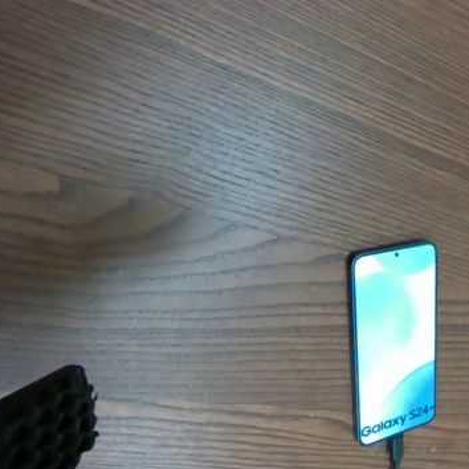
* **the phone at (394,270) offset from gripper (L/R):** right 0.070 m
* **the phone approach depth from the jaw tips:** 0.204 m
